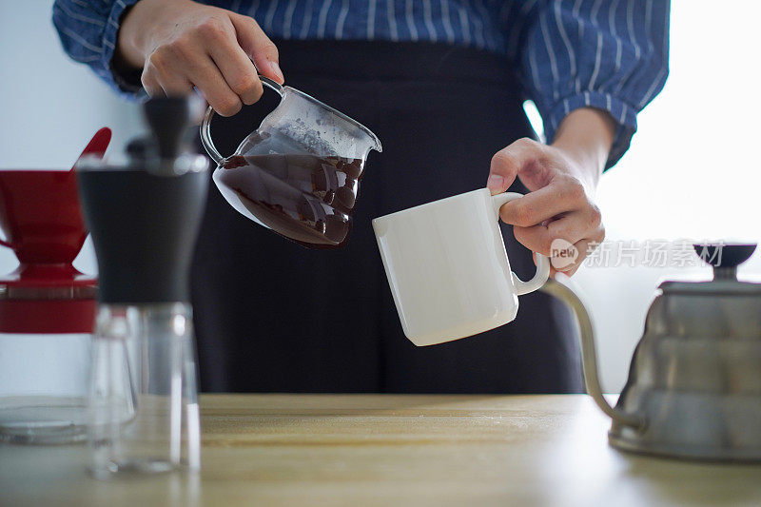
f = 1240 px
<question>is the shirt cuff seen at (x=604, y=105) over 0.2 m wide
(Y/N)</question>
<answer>N.</answer>
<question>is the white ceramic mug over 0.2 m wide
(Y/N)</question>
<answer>N.</answer>
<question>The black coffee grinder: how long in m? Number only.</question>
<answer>0.207</answer>
